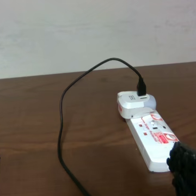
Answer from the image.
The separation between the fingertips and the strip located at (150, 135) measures two hundred thirty-six millimetres.
